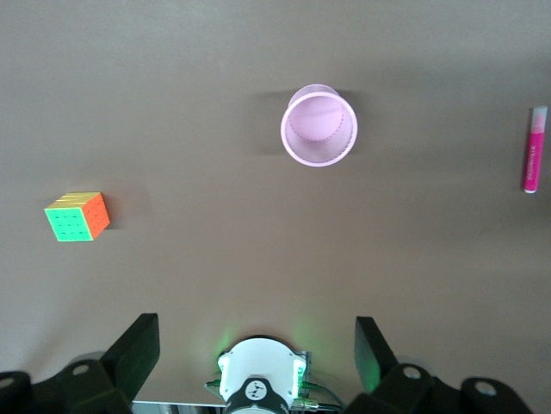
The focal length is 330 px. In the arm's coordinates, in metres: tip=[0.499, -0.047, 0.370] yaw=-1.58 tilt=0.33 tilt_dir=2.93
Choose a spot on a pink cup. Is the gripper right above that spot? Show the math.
Pink cup: pixel (318, 122)
Spot straight below the gripper: (287, 152)
Error right in the image ≈ 0.046 m
Error up in the image ≈ 0.045 m
Image right, in the arm's axes = (cos(yaw), sin(yaw)) = (cos(-1.58), sin(-1.58)) = (-0.009, -1.000)
Image up, in the arm's axes = (-sin(yaw), cos(yaw)) = (1.000, -0.009)
Move = error right * image right + error up * image up = 0.046 * (-0.009, -1.000) + 0.045 * (1.000, -0.009) = (0.045, -0.046) m
Target = tip + move = (0.499, -0.047) + (0.045, -0.046) = (0.544, -0.093) m
Length of the move = sqrt(0.045^2 + (-0.046)^2) = 0.064 m
Lined up (within 0.02 m)? 0.064 >= 0.02, so no
